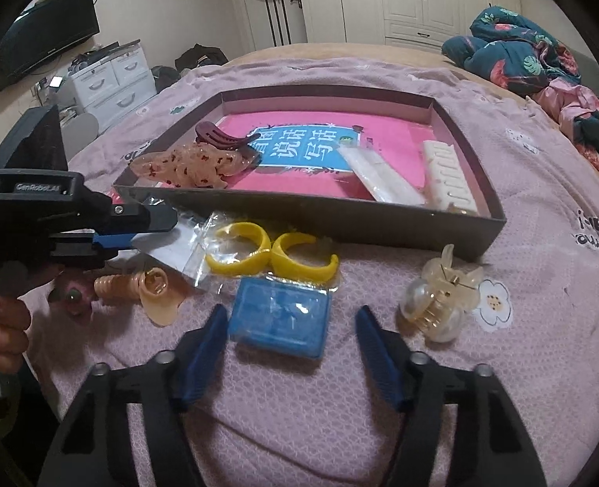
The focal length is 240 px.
Of the pair the point at (135, 78) and the point at (185, 193), the one farther out is the point at (135, 78).
The camera sees the point at (214, 168) at a depth of 18 centimetres.
Seen from the camera, the point at (361, 78) lies at a depth of 33 centimetres.
From the point at (185, 193) to the point at (186, 168) it is 3 centimetres.
When the point at (251, 258) and the point at (146, 140) are compared by camera distance, the farther is the point at (146, 140).
As far as I can tell, the point at (186, 168) is 16 centimetres from the camera.
